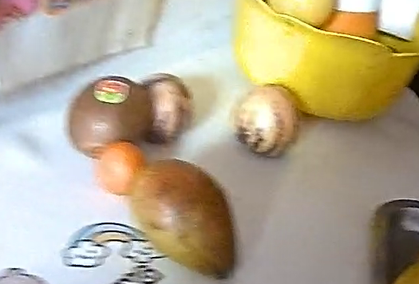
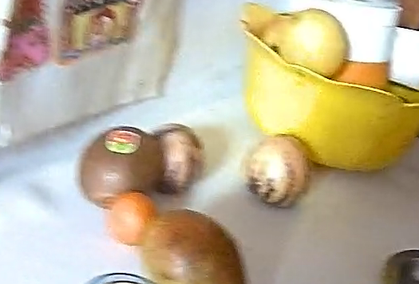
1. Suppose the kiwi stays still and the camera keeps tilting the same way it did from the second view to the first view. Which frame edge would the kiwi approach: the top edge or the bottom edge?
the top edge
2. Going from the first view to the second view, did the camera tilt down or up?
up
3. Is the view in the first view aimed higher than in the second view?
no
